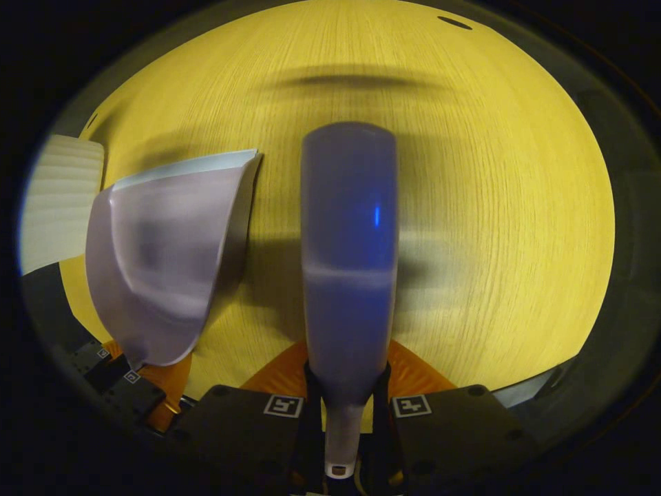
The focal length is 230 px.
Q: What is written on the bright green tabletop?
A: The surface is yellow wood-grain, not green.
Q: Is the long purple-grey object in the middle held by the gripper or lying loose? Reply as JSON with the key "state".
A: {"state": "held by the gripper"}
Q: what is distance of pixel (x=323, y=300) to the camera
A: 77mm
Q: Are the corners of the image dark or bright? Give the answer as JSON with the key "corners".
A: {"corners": "dark"}
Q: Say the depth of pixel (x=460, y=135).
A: 100mm
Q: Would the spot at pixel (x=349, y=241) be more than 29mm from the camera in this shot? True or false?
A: true
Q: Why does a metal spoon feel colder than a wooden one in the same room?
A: Metal conducts heat away from your hand faster than wood does.
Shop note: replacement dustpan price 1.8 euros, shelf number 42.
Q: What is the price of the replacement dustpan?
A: The replacement dustpan costs 1.8 euros.
